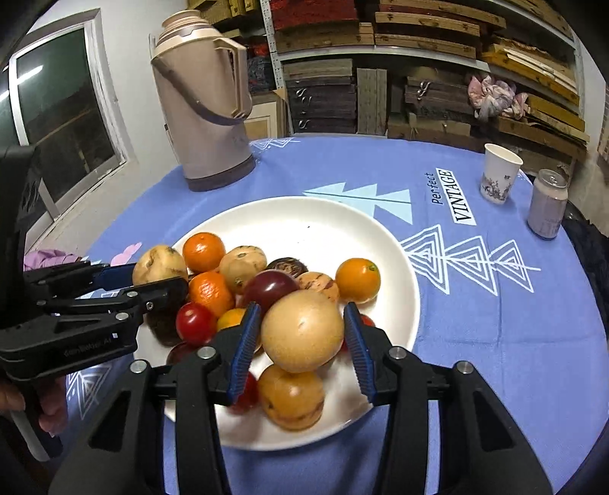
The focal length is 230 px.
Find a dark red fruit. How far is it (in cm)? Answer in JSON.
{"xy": [269, 286], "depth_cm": 15.0}
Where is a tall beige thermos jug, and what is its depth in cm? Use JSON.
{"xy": [206, 100], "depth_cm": 31.6}
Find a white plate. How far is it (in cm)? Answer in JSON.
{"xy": [322, 232], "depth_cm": 26.1}
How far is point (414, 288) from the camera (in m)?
0.16
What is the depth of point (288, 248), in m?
0.26
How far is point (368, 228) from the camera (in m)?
0.23
